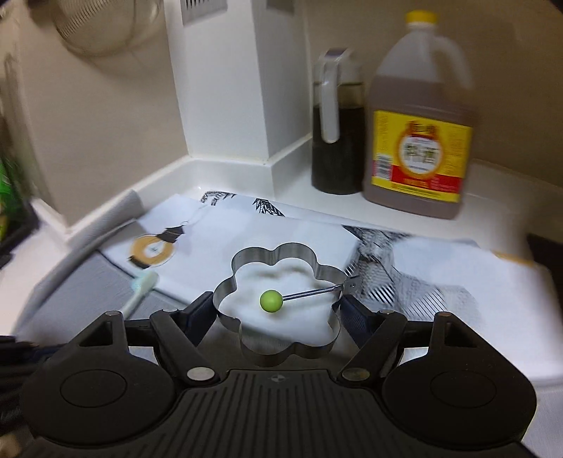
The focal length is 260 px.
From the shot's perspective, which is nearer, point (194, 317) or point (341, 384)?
point (341, 384)

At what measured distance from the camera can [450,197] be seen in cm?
26.5

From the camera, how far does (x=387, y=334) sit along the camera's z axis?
7.7 cm

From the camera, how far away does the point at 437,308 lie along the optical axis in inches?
6.61

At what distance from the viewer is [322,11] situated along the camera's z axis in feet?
0.94

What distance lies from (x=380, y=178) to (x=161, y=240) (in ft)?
0.91

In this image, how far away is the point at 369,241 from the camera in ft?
0.78

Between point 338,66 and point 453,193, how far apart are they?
0.668 feet

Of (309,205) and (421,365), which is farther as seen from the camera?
(309,205)

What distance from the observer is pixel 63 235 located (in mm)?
240

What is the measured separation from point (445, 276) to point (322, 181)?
22.2 centimetres

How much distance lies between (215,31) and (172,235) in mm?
264

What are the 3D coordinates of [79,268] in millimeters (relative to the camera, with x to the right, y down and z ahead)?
(-230, 37, 237)

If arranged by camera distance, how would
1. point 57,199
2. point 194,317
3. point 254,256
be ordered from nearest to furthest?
point 194,317 < point 254,256 < point 57,199

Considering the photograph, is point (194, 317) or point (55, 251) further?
point (55, 251)

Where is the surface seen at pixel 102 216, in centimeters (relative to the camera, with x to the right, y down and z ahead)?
(-21.3, -2.3, 26.6)

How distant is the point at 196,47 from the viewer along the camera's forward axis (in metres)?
0.27

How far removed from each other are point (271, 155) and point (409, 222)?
0.640 ft

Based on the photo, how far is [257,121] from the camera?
0.31m

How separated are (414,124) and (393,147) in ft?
0.12

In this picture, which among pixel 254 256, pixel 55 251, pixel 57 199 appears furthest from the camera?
pixel 55 251

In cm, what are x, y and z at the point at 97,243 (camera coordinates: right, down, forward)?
(-21.7, 1.0, 26.1)

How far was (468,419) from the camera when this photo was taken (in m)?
0.03
